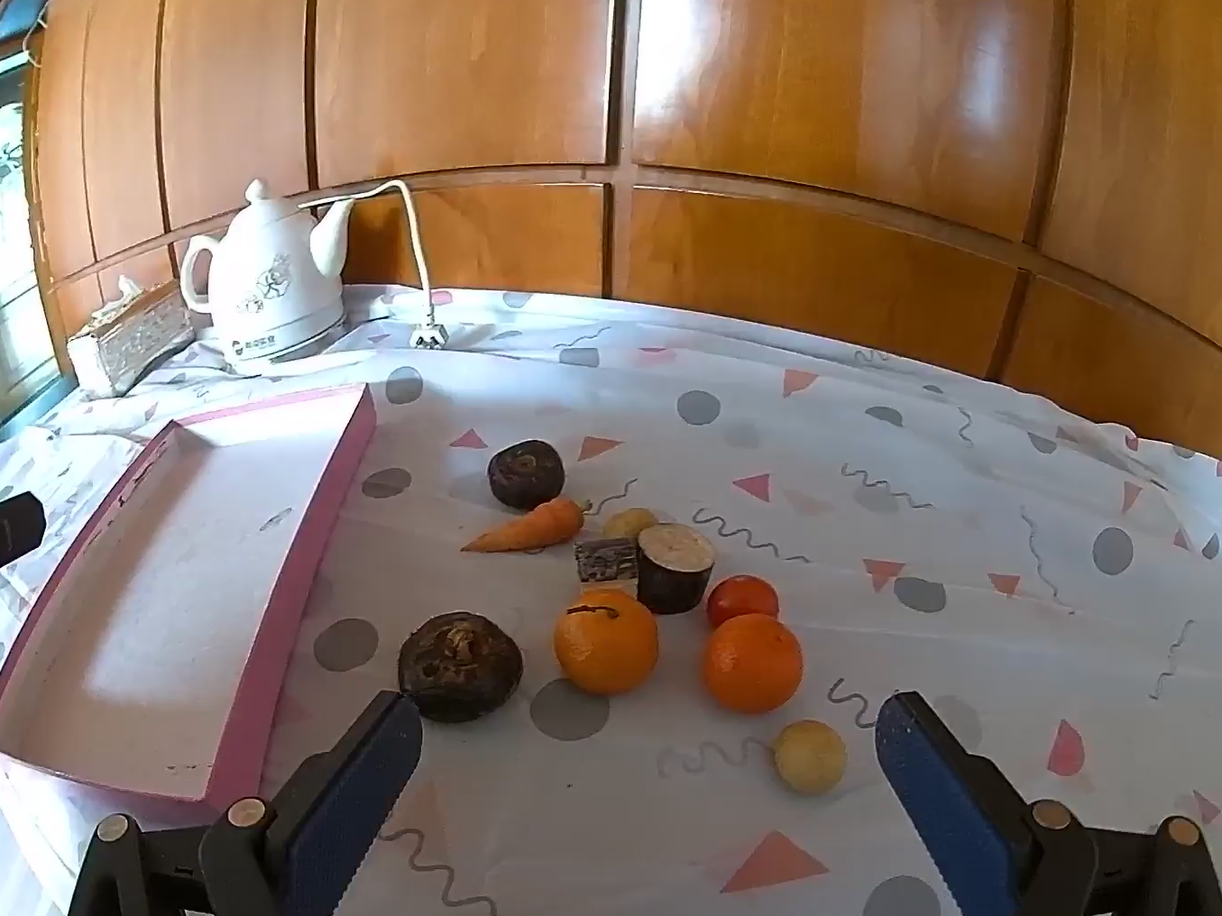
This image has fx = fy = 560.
### If a cloth is pulled across the picture starting from the right edge, which gets covered first: the red tomato @ x=741, y=594 or the white kettle?
(A) the white kettle (B) the red tomato
B

### Would it be wrong to say the white kettle is in the left half of the picture?
(A) no (B) yes
A

### If this photo were turned upside down, which would then appear lower in it: the white kettle or the small yellowish fruit @ x=812, y=757?
(A) the small yellowish fruit (B) the white kettle
B

### Applying a synthetic depth-of-field filter focused right near the lens, which would lose less detail, the white kettle or the red tomato @ x=741, y=594?
(A) the white kettle (B) the red tomato
B

